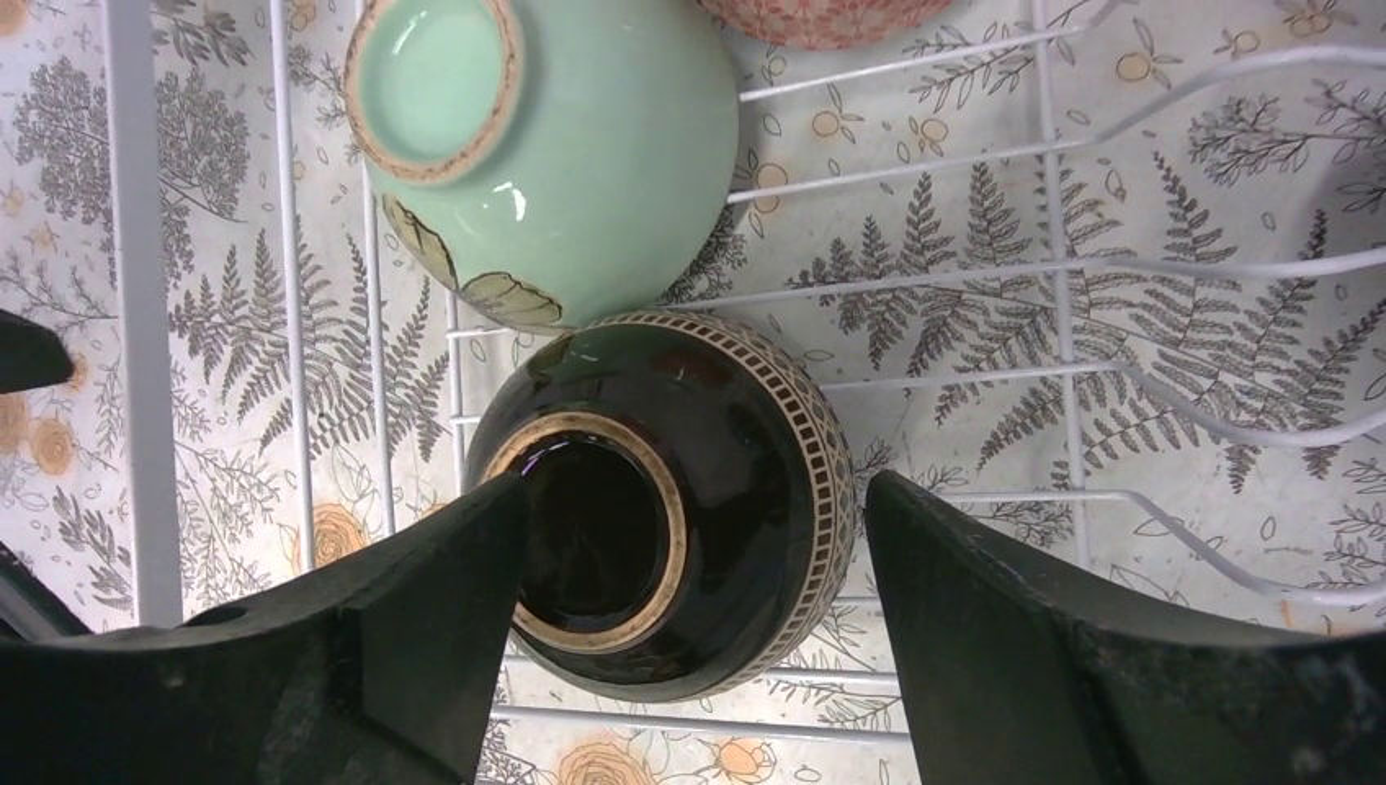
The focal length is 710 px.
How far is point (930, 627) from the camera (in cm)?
10.9
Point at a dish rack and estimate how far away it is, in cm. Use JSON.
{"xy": [146, 252], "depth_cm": 16.5}
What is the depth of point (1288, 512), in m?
0.190
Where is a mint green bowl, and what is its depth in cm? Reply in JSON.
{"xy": [541, 110], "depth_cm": 16.7}
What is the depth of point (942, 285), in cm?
21.7
